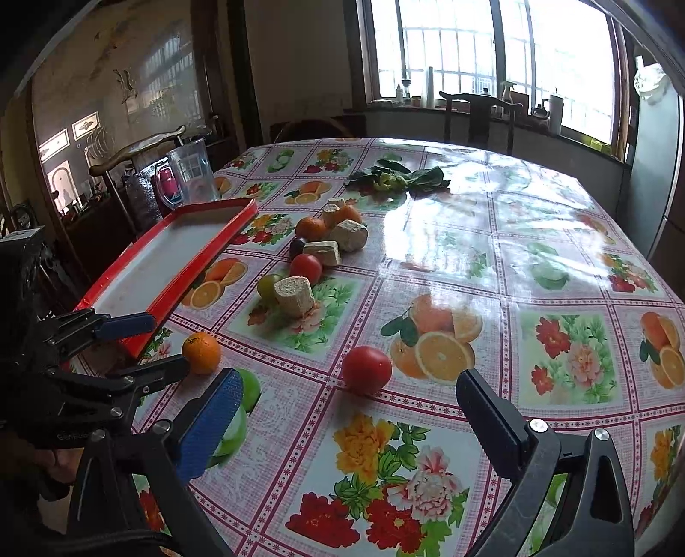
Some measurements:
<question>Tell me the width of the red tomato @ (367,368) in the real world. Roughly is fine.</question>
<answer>31 mm</answer>
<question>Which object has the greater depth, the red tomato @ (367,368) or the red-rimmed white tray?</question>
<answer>the red-rimmed white tray</answer>
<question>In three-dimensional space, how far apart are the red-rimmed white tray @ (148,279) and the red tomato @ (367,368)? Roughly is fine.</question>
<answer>342 mm</answer>
